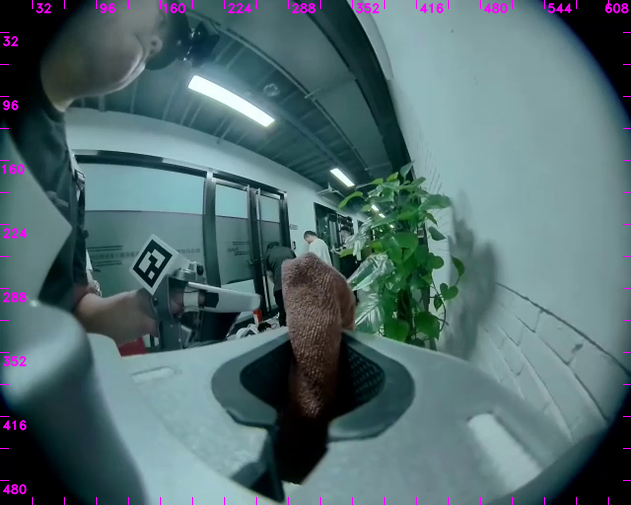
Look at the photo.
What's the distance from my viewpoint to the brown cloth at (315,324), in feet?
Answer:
0.3 ft.
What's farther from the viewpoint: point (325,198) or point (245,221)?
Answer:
Point (325,198).
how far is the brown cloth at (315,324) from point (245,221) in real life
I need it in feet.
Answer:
9.0 ft.
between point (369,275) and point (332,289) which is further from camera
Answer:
Point (369,275).
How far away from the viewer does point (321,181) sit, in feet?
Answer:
14.2 ft.
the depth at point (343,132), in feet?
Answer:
6.7 ft.
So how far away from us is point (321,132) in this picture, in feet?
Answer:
7.8 ft.
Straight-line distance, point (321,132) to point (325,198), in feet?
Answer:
8.0 ft.
